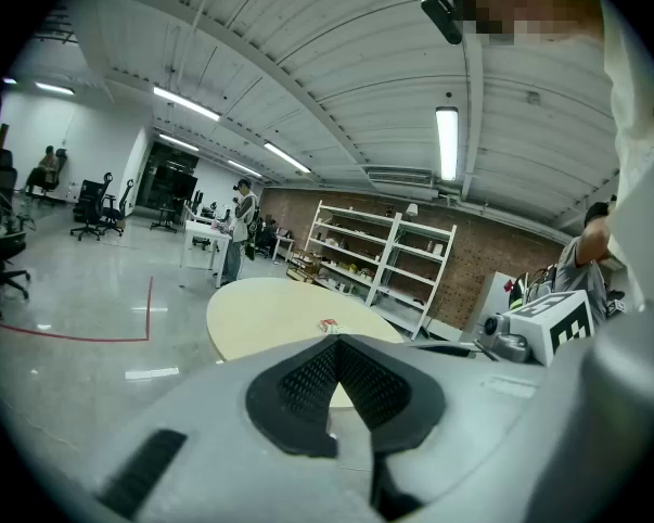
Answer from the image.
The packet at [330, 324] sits 0.72 metres from the camera.
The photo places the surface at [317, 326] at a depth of 0.73 metres.
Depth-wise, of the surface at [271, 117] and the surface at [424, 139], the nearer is the surface at [424, 139].
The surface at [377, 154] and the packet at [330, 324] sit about 3.14 metres from each other.
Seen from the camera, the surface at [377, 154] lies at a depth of 2.66 metres.
